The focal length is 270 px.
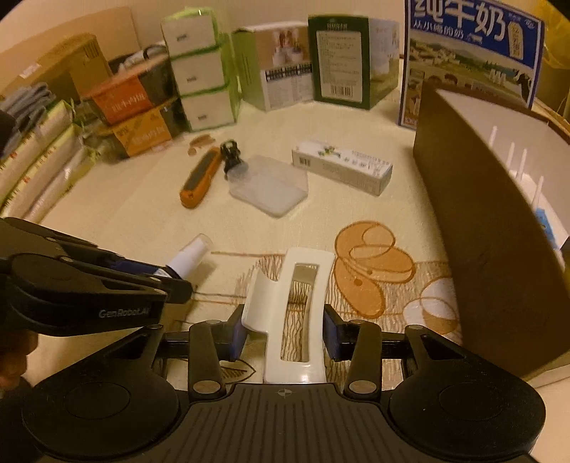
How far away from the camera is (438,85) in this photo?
0.853 feet

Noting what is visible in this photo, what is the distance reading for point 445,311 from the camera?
7.41 inches

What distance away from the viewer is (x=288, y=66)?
1.478 ft

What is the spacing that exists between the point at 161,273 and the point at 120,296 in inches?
3.57

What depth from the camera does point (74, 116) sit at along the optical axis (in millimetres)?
418

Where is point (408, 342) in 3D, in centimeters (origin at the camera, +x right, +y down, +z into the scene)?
(4.2, 3.2, 7.8)

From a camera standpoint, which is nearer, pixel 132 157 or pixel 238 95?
pixel 132 157

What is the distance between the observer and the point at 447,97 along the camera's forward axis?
26.7cm

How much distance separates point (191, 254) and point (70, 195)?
1.458 feet

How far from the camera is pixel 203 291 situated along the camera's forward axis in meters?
0.231

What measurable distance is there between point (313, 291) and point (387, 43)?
59.7 cm

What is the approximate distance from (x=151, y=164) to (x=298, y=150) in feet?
0.892

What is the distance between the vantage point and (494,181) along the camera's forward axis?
134mm

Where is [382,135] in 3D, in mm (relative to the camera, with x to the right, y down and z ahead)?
(162, -184, 393)

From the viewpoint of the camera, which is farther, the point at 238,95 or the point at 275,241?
the point at 238,95

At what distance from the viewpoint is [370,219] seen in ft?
0.882

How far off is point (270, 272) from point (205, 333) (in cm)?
15.4

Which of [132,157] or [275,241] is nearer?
[275,241]

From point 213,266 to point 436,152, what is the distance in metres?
0.267

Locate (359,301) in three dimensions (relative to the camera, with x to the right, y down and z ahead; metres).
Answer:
(0.062, 0.045, 0.208)

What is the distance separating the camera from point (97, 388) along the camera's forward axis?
0.152ft

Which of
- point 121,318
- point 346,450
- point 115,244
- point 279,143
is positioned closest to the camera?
point 346,450

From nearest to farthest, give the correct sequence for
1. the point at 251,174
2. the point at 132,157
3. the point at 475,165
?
the point at 475,165 < the point at 251,174 < the point at 132,157
